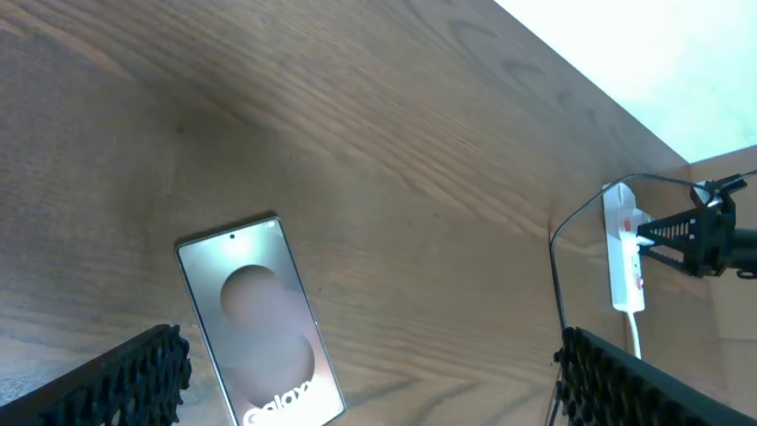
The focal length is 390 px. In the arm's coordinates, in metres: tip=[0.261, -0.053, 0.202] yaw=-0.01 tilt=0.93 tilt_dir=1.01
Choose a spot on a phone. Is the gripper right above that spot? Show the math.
Phone: pixel (258, 324)
Going straight down, the gripper lands at: (202, 335)
Error right in the picture: about 0.036 m
Error up in the picture: about 0.007 m
Picture right, in the arm's axes = (cos(yaw), sin(yaw)) = (cos(-0.01), sin(-0.01)) = (1.000, -0.010)
Picture up, in the arm's axes = (-sin(yaw), cos(yaw)) = (0.010, 1.000)
Move = error right * picture right + error up * picture up = 0.036 * (1.000, -0.010) + 0.007 * (0.010, 1.000) = (0.036, 0.007) m
Target = tip + move = (0.261, -0.053) + (0.036, 0.007) = (0.297, -0.046) m
Length of the move = sqrt(0.036^2 + 0.007^2) = 0.037 m
Lined up (within 0.02 m)? 0.037 >= 0.02, so no
